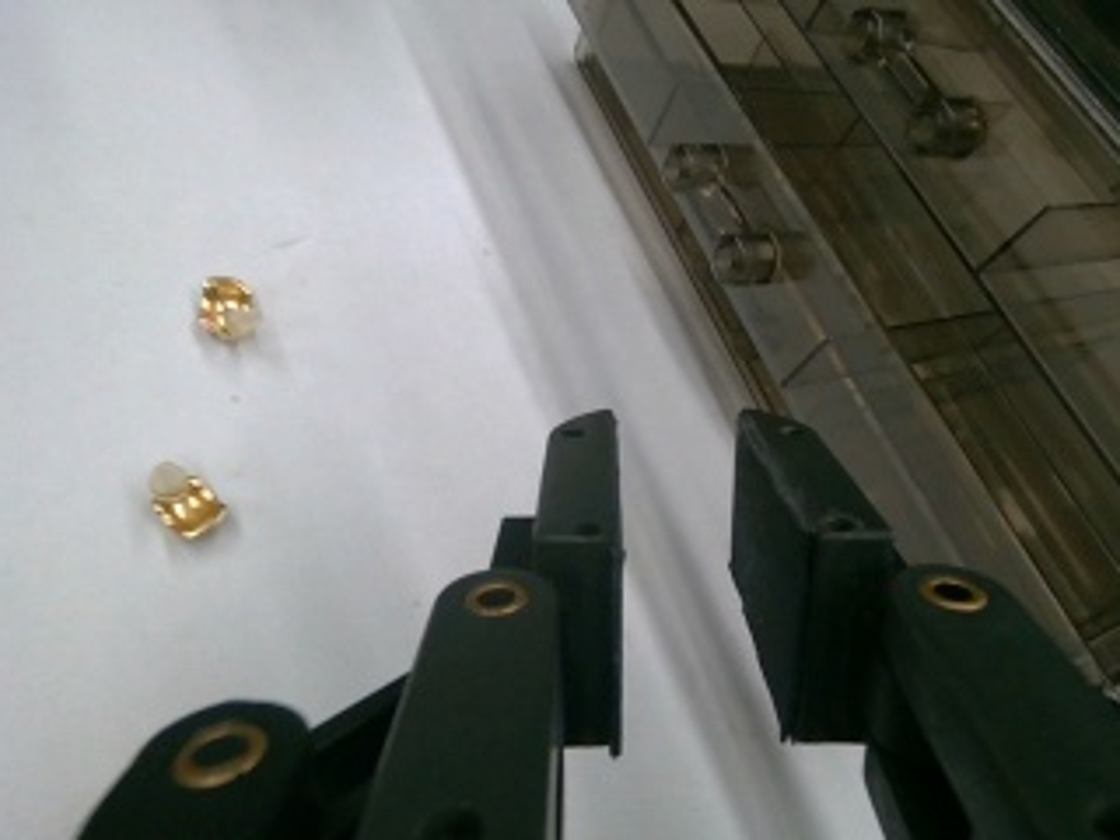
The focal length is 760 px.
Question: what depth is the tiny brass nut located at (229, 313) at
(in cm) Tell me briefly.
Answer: Depth: 16.1 centimeters.

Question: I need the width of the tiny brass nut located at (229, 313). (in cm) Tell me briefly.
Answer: About 1.3 centimeters across.

